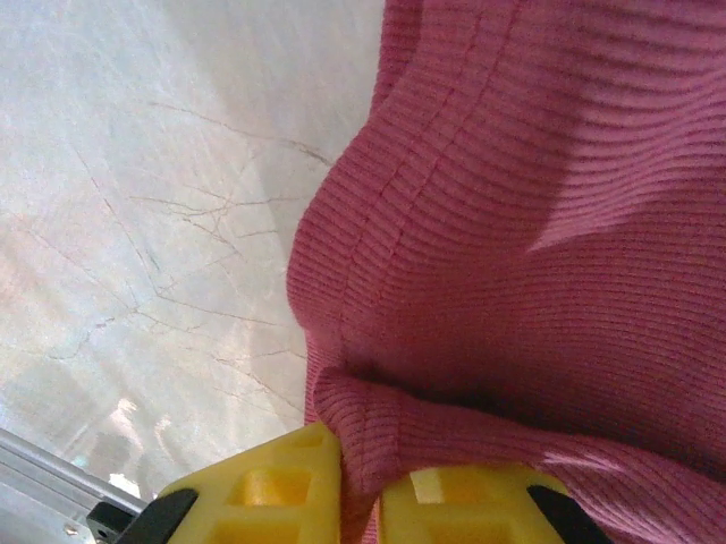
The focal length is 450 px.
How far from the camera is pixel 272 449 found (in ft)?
0.246

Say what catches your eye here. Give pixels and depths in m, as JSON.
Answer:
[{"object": "red knit", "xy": [362, 482], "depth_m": 0.067}]

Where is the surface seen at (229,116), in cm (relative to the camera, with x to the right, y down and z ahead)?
(-2.3, -2.8, 7.9)

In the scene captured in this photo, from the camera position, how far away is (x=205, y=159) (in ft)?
0.283

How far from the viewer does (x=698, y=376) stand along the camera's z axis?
0.073m

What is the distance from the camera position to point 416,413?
76 millimetres

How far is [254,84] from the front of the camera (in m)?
0.074

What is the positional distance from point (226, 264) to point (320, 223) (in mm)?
36

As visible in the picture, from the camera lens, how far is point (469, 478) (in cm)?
6.9

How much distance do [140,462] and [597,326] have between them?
19.4 cm

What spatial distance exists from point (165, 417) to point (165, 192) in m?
0.097

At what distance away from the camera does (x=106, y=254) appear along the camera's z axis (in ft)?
0.378

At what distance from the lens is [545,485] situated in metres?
0.063

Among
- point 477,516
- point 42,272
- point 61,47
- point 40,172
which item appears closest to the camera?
point 477,516

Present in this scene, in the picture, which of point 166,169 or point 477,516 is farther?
point 166,169

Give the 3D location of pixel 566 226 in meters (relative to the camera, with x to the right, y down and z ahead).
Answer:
(0.032, -0.007, 0.068)

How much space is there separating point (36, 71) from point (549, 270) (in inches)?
4.14

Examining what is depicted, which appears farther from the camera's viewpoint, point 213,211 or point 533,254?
point 213,211
